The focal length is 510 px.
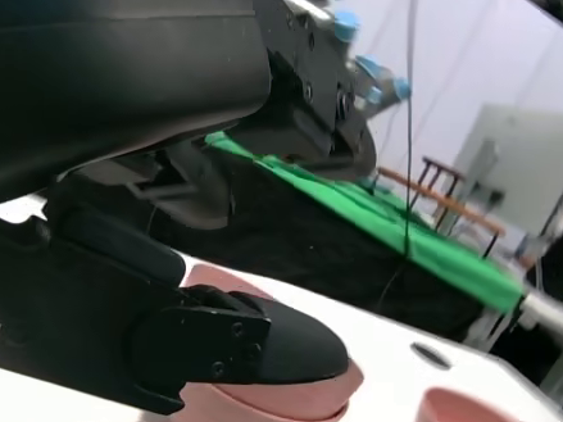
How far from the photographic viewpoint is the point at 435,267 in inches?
41.67

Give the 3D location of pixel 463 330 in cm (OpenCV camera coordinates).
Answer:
(39.8, 26.2, 109.9)

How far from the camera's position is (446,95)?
244.2 cm

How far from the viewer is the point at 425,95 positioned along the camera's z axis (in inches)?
95.31

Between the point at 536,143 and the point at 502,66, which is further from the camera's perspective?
the point at 502,66

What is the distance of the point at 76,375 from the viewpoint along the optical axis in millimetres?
92

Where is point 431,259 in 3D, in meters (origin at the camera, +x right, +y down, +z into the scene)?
(0.312, 0.102, 1.054)

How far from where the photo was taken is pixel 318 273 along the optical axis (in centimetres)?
101.8

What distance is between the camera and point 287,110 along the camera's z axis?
119mm

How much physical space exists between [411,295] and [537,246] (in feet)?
2.43

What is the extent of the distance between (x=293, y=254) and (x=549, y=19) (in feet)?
7.11

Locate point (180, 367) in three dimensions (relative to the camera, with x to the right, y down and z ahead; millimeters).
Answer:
(-21, 33, 105)

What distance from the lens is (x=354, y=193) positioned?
118.5 centimetres

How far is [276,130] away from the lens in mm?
123

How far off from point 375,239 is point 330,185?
0.14 metres

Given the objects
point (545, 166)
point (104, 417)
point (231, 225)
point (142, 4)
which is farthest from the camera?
point (545, 166)

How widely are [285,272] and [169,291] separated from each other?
2.973 ft

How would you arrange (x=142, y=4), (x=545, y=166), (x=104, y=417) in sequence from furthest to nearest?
(x=545, y=166) > (x=104, y=417) > (x=142, y=4)

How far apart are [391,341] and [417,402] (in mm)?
155

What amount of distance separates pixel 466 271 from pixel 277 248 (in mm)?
410

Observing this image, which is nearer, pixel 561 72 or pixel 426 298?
pixel 426 298

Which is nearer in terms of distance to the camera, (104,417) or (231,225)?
(104,417)

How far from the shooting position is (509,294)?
43.31 inches
